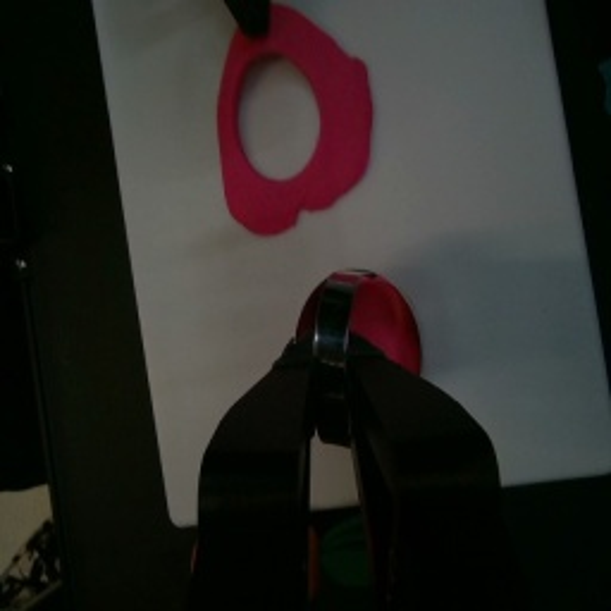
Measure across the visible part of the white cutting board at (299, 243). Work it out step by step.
Physical size: about 26.8 cm
Edge pixels: (135, 268), (576, 203)
Size in the image = sqrt((576 - 135)^2 + (268 - 203)^2) = 446 px
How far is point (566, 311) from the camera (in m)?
0.189
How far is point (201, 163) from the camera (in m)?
0.246
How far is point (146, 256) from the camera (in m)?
0.260
